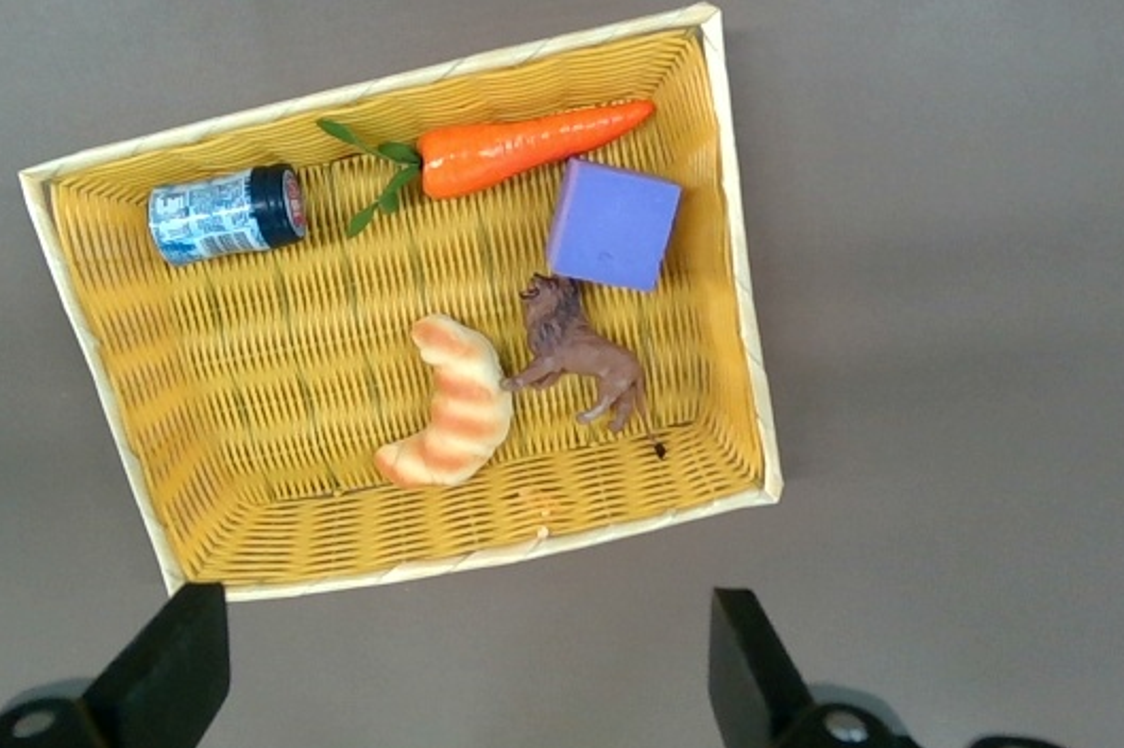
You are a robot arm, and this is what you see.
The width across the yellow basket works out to 38 cm.
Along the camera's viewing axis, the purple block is 46 cm out.
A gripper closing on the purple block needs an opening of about 7 cm.
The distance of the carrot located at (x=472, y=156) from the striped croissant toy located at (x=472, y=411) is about 16 cm.
